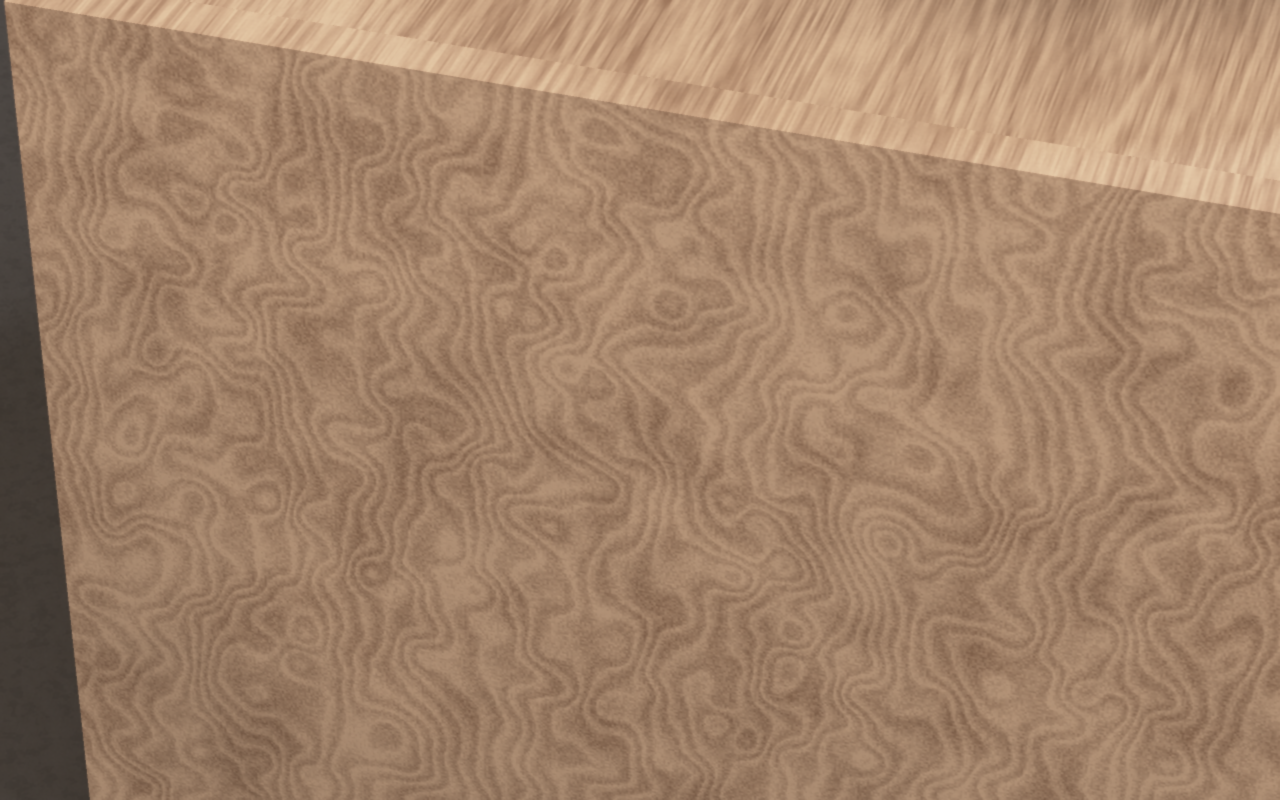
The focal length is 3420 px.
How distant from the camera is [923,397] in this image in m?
0.541

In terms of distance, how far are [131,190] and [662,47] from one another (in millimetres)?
93

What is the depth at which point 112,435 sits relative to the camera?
1.955 feet

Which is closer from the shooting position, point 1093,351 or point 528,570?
point 1093,351

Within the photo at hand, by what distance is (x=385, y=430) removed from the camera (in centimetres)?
57.7

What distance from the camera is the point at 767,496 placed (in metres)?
0.561

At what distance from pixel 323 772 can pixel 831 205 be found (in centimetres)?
16.7

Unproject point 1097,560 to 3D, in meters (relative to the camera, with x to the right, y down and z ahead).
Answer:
(0.073, 0.026, 0.549)

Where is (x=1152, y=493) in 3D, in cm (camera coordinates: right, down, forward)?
(8.1, 1.5, 53.8)

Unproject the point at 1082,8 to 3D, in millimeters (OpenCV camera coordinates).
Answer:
(72, -63, 554)

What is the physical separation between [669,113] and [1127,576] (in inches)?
4.17

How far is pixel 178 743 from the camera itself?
2.082 feet

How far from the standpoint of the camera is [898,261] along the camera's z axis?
52.8cm

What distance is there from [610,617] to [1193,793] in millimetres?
103

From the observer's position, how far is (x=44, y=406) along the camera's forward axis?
787 mm

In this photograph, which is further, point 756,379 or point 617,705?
point 617,705

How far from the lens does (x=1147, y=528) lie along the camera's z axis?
1.779ft

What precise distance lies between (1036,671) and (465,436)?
10.3cm

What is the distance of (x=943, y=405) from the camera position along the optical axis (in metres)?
0.540

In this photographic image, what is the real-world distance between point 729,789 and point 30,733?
0.169 metres

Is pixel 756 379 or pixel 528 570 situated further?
pixel 528 570
